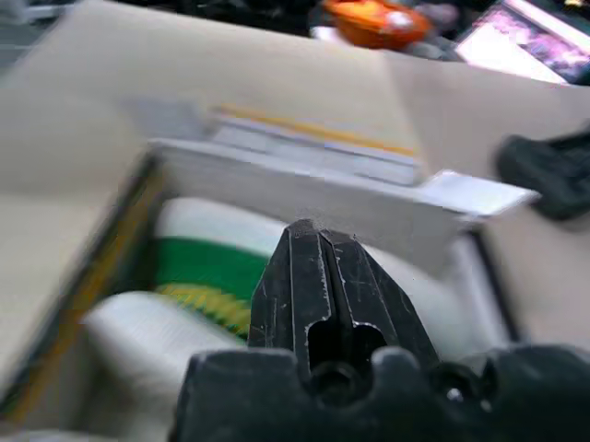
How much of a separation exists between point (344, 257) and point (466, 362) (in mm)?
28

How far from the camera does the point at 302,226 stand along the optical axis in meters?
0.087

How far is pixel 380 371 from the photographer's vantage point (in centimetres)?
5.2

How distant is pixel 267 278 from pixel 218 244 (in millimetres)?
99

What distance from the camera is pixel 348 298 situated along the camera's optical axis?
0.064 m

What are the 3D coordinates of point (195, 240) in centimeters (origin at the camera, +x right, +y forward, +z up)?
(-4.5, 17.0, -0.9)

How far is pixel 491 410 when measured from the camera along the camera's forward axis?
1.85 inches

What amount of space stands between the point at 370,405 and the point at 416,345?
1.6 centimetres

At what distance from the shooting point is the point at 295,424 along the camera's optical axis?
1.76 inches

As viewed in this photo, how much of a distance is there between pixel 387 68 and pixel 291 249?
1.384 feet

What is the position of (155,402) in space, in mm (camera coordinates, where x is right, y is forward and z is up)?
(-48, 127, -64)

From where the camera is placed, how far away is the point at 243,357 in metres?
0.052

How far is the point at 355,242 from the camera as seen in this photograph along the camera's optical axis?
0.080 m

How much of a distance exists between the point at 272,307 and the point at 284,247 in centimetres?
1.7

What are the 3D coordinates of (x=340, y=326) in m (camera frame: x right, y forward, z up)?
(0.008, 0.062, -0.018)

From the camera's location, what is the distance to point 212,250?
16.8 centimetres

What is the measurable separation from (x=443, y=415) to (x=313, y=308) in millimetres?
24

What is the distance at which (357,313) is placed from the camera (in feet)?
0.202
